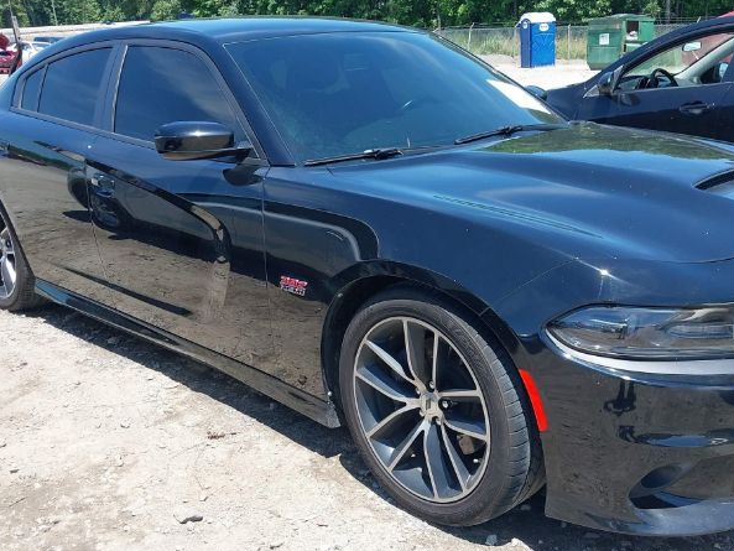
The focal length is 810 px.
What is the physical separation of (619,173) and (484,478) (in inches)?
46.0

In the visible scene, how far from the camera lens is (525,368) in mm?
2342

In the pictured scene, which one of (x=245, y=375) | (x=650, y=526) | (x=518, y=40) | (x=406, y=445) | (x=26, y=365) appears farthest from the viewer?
(x=518, y=40)

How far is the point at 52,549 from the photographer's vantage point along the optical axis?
290 centimetres

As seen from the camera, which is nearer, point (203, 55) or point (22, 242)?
point (203, 55)

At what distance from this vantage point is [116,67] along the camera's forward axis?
4082 millimetres

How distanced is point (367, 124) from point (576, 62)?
2834 cm

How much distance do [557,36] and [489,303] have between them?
31.2m

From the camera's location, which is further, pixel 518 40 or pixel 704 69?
pixel 518 40

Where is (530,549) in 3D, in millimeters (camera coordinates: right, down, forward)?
(545, 912, 2661)

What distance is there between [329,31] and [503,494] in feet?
7.56

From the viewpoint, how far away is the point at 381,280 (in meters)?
2.77

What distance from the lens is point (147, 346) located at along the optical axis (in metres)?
4.72

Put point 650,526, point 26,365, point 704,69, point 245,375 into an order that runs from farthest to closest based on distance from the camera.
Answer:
point 704,69
point 26,365
point 245,375
point 650,526

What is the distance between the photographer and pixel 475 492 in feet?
8.49

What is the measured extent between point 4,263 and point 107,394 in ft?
5.59

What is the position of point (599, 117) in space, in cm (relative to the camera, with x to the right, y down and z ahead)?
(181, -123, 621)

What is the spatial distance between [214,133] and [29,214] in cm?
209

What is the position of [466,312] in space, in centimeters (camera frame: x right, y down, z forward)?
(31, 12, 251)

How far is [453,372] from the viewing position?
2.65 m

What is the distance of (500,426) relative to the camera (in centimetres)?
244

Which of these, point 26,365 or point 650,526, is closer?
point 650,526

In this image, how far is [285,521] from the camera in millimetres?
2929
